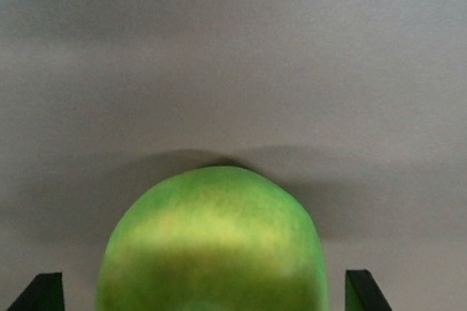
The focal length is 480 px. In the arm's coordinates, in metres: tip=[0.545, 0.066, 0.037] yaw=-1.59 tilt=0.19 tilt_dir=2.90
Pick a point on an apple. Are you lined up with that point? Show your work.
Apple: pixel (210, 296)
Going straight down, the gripper lands at: (204, 280)
Error right in the picture ≈ 0.005 m
Error up in the picture ≈ 0.014 m, after correcting for the viewing angle (in raw pixels, the point is below the landing spot)
Picture right, in the arm's axes = (cos(yaw), sin(yaw)) = (cos(-1.59), sin(-1.59)) = (-0.019, -1.000)
Picture up, in the arm's axes = (-sin(yaw), cos(yaw)) = (1.000, -0.019)
Move = error right * picture right + error up * picture up = 0.005 * (-0.019, -1.000) + 0.014 * (1.000, -0.019) = (0.014, -0.005) m
New position = tip + move = (0.545, 0.066) + (0.014, -0.005) = (0.559, 0.061) m
Distance to move = sqrt(0.014^2 + (-0.005)^2) = 0.015 m
Lined up (within 0.02 m)? 0.015 < 0.02, so yes
